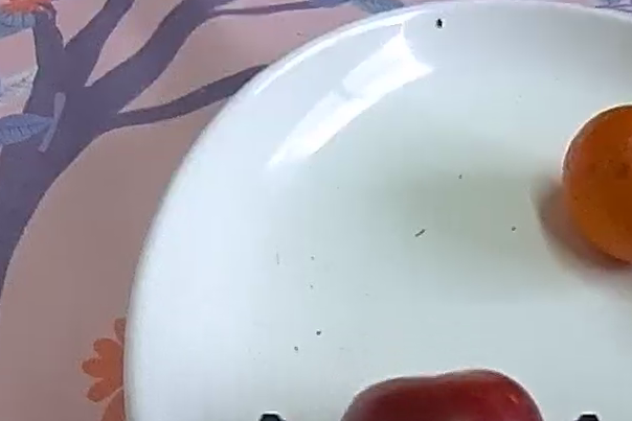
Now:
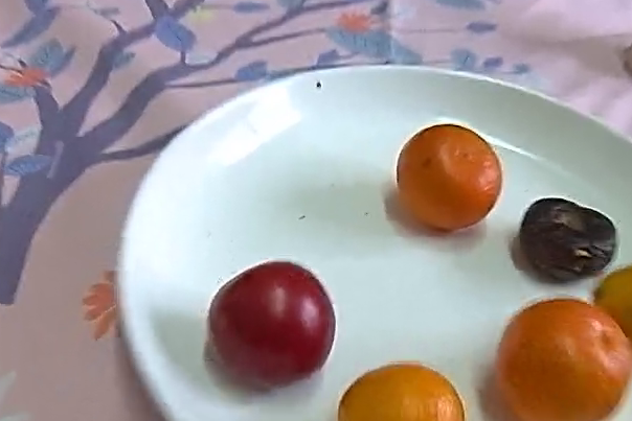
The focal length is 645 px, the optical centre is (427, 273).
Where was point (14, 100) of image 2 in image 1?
[6, 33]
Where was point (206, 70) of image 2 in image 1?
out of view
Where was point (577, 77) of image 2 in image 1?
out of view
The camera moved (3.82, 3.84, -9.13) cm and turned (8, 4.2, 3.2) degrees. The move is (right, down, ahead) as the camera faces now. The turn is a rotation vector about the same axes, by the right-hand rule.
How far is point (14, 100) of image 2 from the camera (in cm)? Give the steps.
Same point in image 1: (6, 33)
Lens distortion: too large to triangulate
Depth ~ 30.7 cm
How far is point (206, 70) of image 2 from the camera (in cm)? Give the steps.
Same point in image 1: out of view, so can't triangulate
Depth ~ 35.6 cm
